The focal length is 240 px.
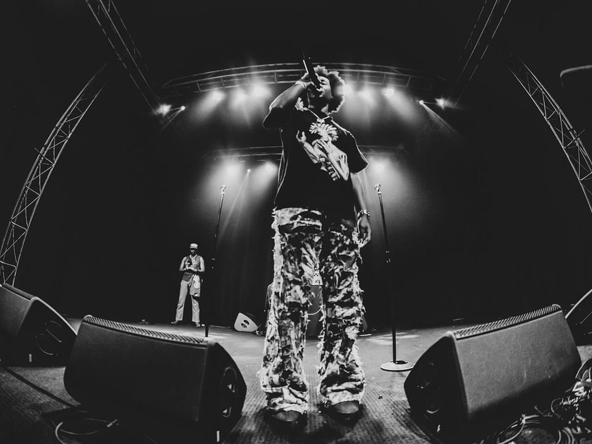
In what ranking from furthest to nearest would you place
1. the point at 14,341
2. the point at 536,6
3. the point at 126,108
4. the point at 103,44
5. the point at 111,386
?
the point at 126,108 > the point at 103,44 > the point at 536,6 > the point at 14,341 > the point at 111,386

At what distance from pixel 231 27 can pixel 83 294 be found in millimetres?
3406

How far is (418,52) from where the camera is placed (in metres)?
3.33

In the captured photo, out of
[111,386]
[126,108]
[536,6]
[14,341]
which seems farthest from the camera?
[126,108]

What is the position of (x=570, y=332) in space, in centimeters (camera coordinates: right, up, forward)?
(96, -39, 83)

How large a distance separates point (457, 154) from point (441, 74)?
153 centimetres

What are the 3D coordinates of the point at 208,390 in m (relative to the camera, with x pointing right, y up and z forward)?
(-0.22, -0.42, 0.60)

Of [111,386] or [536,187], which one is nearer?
[111,386]

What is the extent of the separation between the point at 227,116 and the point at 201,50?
1845 millimetres

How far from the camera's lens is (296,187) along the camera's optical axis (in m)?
1.14

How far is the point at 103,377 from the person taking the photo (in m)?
0.74

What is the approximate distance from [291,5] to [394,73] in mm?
2403

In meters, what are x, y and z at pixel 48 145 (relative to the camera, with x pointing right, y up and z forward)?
(-3.31, 1.03, 3.25)

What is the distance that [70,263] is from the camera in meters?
2.60

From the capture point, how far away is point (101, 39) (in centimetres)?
310

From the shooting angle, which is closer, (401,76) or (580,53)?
(580,53)

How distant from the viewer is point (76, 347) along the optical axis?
0.82m

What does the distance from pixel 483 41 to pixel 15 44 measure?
4.84 meters

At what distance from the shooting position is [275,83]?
12.1 feet

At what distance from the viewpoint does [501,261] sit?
162 inches

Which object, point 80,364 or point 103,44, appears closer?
point 80,364

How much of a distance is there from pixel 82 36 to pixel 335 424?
14.8ft

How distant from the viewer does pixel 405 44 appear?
3046 millimetres
